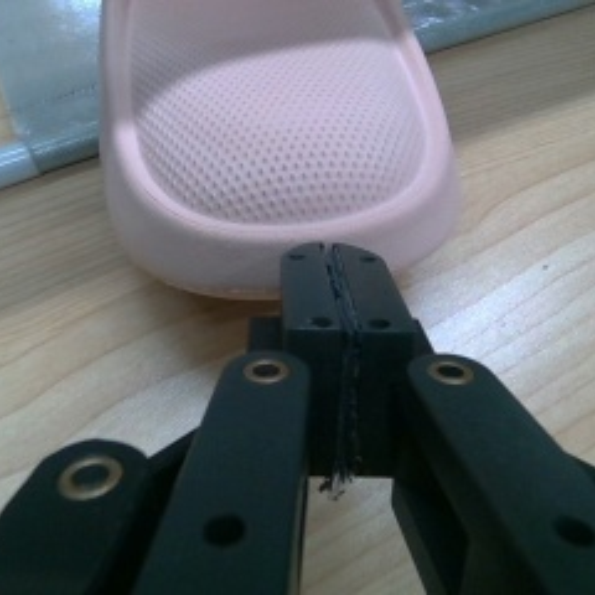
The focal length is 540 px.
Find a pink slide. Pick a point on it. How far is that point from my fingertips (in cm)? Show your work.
Where the fingertips would meet: at (316, 274), depth ≈ 10.8 cm
Pink slide: at (276, 149), depth ≈ 10.4 cm
Forward = object depth - fingertip depth = 10.4 - 10.8 = -0.4 cm
Right of the fingertips ≈ -0.8 cm
Down from the fingertips ≈ -2.4 cm
Total distance = sqrt(forward^2 + right^2 + down^2) = sqrt((-0.4)^2 + (-0.8)^2 + (-2.4)^2) = 2.6 cm
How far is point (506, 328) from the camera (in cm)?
14.5
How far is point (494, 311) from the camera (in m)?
0.148
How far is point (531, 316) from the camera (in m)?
0.148
